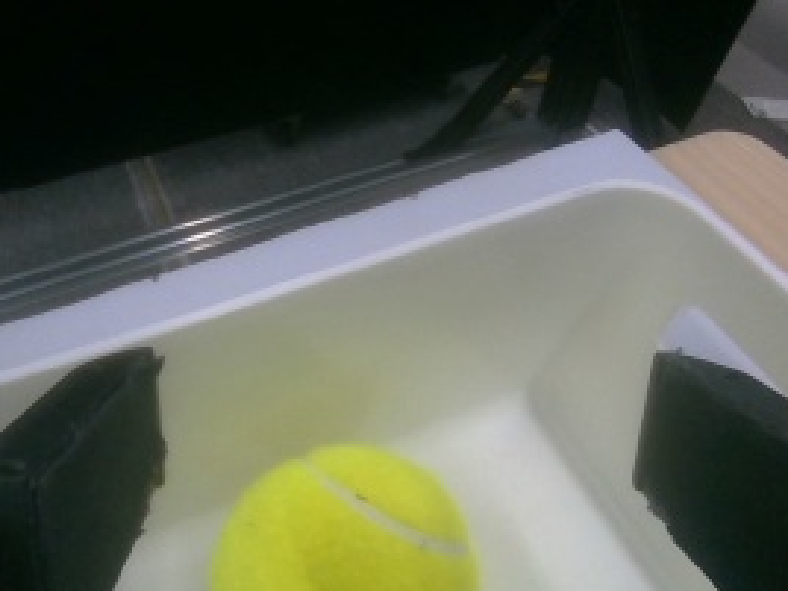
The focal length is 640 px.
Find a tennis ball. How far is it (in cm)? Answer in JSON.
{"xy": [345, 568], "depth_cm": 13.8}
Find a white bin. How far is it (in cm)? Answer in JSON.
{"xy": [483, 266], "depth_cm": 16.7}
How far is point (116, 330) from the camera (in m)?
0.254
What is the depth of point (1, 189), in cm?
112.8
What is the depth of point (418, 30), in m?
1.174
